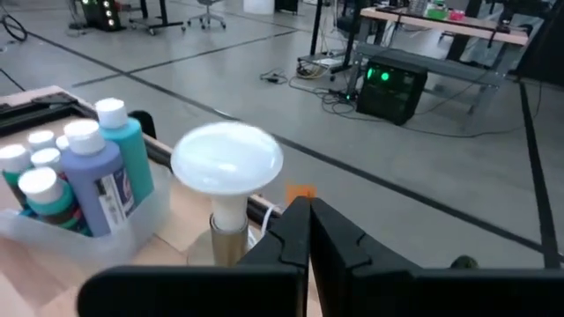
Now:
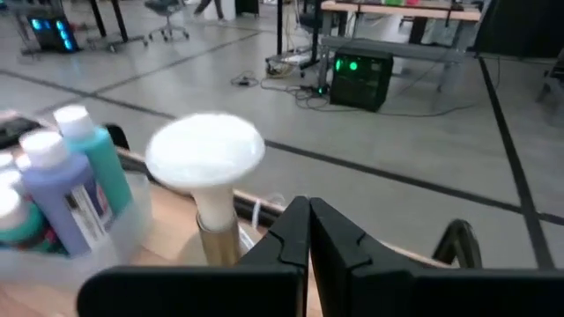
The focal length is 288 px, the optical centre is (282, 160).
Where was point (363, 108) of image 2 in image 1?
[389, 120]
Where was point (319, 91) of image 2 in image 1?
[347, 97]
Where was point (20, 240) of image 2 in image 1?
[52, 215]
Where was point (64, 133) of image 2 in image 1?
[101, 121]
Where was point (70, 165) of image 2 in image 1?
[103, 153]
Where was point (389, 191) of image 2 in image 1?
[403, 208]
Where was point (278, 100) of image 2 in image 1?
[305, 101]
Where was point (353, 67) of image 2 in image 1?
[385, 77]
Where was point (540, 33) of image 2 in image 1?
out of view
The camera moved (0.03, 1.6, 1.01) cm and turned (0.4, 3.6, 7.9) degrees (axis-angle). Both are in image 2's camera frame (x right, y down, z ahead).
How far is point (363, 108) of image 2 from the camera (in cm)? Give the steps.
In image 1: (389, 120)
Lens distortion: small
Corrected for the turn = (389, 120) rotated by (-0.4, -3.6, -7.9) degrees = (363, 110)
Disparity in y = 110 - 108 = 2 px, too small to triangulate
Estimated depth ≈ 270.1 cm
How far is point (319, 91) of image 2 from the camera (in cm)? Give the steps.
In image 1: (347, 97)
Lens distortion: small
Corrected for the turn = (347, 97) rotated by (-0.4, -3.6, -7.9) degrees = (319, 93)
Disparity in y = 93 - 91 = 2 px, too small to triangulate
Estimated depth ≈ 295.2 cm
